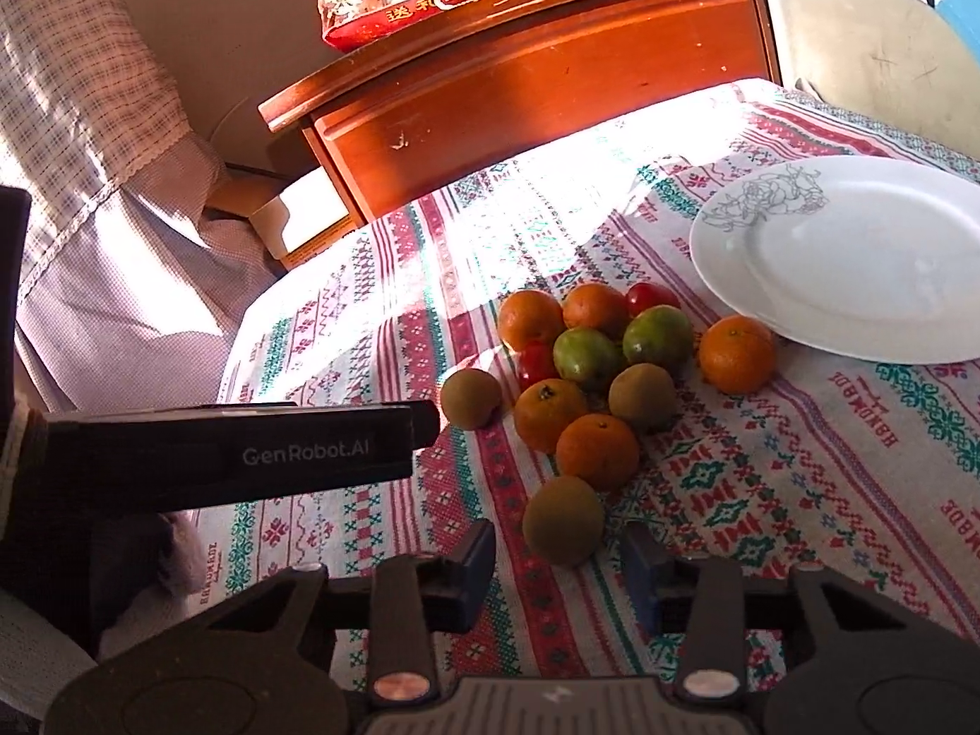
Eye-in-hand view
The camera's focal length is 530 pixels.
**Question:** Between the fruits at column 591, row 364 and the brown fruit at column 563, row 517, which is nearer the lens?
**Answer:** the brown fruit

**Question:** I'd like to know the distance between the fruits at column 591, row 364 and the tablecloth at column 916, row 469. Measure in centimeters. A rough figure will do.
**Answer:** ~13 centimeters

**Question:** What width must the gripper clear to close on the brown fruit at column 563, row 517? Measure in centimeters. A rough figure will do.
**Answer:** ~3 centimeters

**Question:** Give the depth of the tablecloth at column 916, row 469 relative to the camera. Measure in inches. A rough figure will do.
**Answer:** ~6 inches

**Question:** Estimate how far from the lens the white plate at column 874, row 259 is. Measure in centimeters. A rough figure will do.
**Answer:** ~22 centimeters

